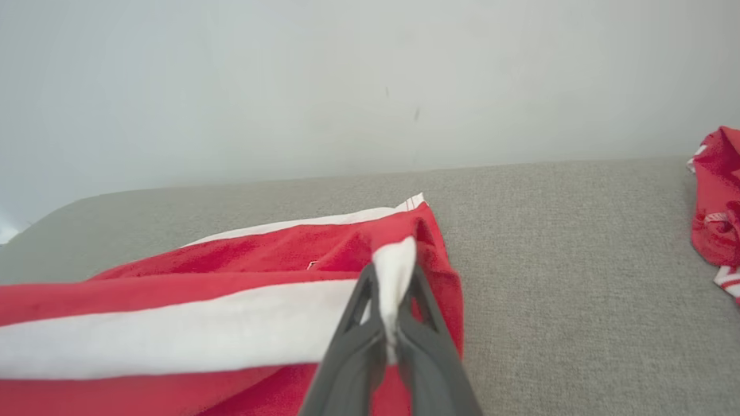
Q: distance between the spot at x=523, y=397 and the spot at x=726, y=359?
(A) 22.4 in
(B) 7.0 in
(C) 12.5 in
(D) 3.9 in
D
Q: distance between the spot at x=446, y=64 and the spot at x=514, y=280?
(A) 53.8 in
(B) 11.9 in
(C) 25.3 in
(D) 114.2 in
B
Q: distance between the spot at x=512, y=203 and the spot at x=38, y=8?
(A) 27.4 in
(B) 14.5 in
A
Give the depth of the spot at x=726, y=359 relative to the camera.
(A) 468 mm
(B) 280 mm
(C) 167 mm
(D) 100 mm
C
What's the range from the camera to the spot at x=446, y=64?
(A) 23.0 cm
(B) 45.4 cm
B
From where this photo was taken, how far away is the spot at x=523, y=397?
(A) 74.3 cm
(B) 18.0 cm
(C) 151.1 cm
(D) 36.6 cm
B
